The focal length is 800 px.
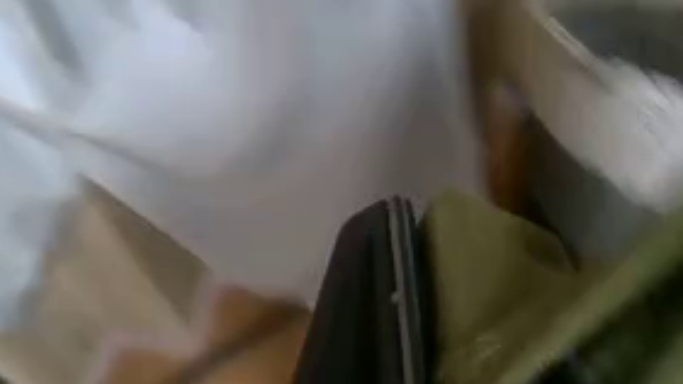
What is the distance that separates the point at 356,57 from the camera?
0.51 metres

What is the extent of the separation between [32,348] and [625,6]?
2.966ft

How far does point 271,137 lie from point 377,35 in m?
0.14

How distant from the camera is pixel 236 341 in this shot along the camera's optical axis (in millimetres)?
1142

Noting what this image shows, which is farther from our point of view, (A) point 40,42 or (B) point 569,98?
(B) point 569,98

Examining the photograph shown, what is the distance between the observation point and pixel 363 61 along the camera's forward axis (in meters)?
0.51

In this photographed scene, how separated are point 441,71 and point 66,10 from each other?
249mm

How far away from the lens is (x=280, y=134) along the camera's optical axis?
587mm

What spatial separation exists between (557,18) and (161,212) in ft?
2.16

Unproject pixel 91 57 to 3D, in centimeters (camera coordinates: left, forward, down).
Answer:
(17.3, 56.1, -9.3)

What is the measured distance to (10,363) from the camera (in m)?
0.96

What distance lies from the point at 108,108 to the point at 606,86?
47.2 centimetres

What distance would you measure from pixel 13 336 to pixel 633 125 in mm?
743

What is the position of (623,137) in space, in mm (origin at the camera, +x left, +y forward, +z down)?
(-287, 808, -56)

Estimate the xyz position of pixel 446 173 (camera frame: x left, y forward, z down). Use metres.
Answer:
(-0.083, 0.631, -0.014)

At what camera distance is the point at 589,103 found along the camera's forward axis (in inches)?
31.97

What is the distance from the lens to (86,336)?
1090mm

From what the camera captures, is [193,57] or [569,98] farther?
[569,98]

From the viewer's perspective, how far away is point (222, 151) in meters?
0.61

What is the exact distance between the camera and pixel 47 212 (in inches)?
31.56
